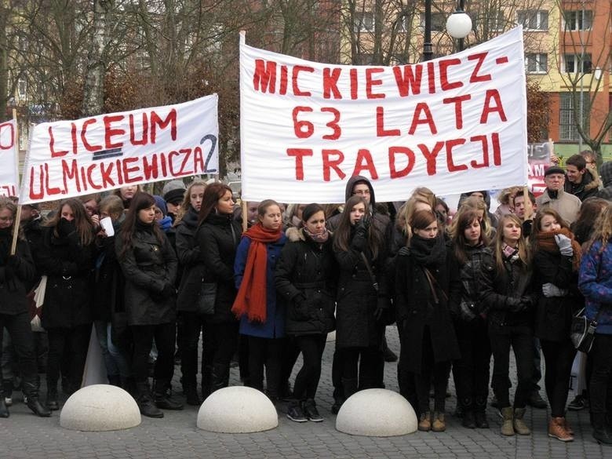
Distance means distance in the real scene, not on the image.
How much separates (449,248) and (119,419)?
9.47ft

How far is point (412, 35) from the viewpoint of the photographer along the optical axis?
3650 cm

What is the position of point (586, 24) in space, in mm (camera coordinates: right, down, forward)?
(16063, -11727, 62312)

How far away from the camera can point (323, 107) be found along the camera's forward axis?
941 cm

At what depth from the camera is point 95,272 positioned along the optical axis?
371 inches

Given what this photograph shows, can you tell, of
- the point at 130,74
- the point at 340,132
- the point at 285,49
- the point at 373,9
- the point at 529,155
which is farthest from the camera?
the point at 373,9

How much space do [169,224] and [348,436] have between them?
9.25ft

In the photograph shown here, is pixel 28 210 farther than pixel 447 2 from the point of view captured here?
No

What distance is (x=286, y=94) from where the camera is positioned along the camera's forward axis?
9.37 metres

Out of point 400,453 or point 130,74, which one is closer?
point 400,453

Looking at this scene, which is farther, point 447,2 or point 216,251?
point 447,2

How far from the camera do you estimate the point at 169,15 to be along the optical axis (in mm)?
26375

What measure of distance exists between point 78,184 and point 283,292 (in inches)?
91.6

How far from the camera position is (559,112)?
62.6 metres

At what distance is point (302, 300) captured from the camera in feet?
28.4

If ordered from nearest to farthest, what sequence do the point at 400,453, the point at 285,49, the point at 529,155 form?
the point at 400,453 < the point at 529,155 < the point at 285,49

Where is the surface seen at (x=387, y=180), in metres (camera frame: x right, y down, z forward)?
(0.70, -0.42, 9.32)

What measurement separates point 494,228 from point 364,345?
4.82 feet

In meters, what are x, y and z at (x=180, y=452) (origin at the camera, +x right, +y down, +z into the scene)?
(-0.90, 1.60, 7.80)

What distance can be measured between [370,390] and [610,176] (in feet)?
12.8

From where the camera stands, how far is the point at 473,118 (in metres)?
9.25

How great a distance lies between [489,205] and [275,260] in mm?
4035

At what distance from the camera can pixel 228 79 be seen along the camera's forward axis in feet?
95.5
